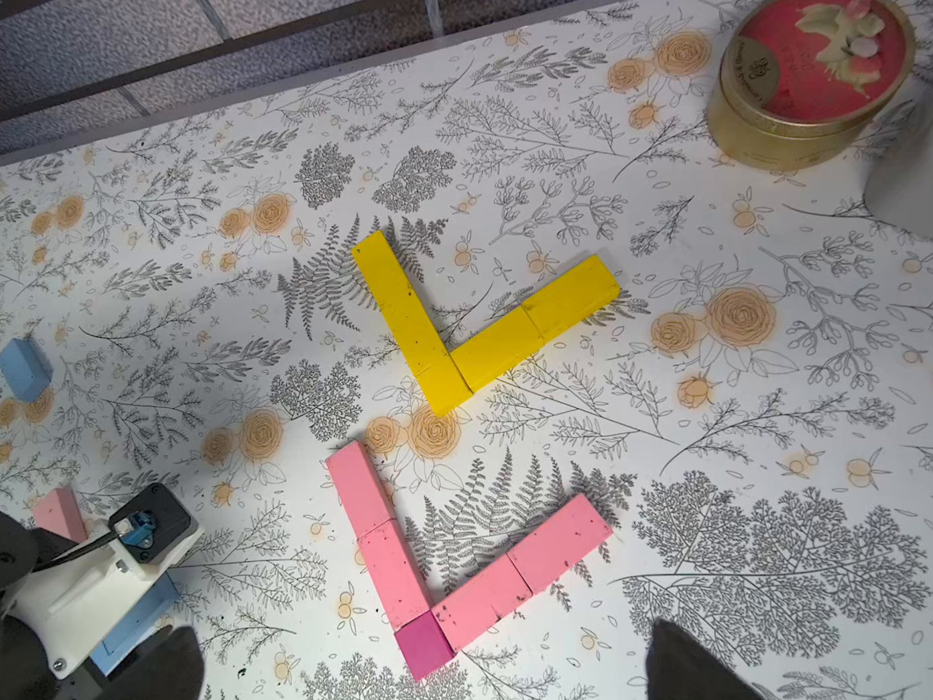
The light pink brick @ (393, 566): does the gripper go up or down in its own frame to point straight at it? down
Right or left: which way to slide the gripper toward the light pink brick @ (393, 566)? left
